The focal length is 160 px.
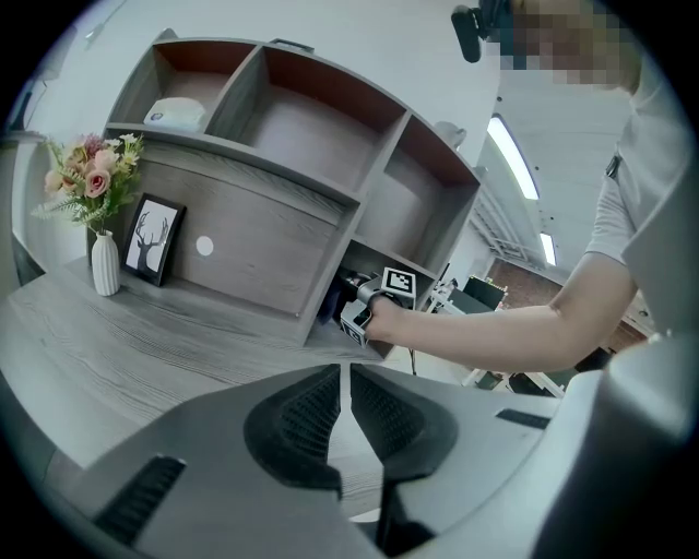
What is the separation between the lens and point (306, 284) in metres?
0.450

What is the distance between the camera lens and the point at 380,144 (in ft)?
0.966

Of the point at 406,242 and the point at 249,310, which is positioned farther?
the point at 406,242

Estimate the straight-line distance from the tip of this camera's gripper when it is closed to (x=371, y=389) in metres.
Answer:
0.028

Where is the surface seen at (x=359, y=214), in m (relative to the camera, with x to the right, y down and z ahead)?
(0.023, -0.121, 0.286)

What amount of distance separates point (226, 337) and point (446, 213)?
623mm

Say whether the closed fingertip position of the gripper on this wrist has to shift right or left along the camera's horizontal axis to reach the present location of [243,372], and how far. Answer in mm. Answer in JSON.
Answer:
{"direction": "left", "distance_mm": 191}

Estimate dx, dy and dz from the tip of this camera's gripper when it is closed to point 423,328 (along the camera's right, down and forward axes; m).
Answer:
(0.116, 0.023, 0.140)

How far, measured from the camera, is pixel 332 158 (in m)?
0.343

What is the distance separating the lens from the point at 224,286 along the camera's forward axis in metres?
0.392

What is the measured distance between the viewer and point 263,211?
13.84 inches

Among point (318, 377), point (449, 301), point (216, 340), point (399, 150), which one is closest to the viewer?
point (318, 377)

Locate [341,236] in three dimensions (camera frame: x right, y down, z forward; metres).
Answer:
(-0.012, -0.089, 0.319)

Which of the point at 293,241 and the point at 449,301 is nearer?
the point at 293,241

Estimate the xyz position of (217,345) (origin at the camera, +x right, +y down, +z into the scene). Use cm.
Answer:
(-24.8, 12.4, 25.8)

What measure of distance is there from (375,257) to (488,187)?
3065mm

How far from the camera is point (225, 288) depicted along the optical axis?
0.395 meters

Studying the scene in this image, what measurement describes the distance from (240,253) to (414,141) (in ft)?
1.669

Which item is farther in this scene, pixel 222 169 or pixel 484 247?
pixel 484 247

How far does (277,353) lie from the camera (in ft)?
1.047

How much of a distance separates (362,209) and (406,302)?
0.633 ft

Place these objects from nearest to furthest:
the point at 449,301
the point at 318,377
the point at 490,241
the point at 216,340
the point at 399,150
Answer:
1. the point at 318,377
2. the point at 216,340
3. the point at 399,150
4. the point at 449,301
5. the point at 490,241

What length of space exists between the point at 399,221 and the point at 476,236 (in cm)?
438.7

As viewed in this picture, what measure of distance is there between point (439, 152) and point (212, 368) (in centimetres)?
64.0

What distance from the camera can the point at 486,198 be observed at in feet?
7.347

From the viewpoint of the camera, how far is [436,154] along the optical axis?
315 mm

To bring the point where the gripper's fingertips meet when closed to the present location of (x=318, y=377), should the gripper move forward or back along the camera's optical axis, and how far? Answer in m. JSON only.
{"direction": "back", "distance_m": 0.023}
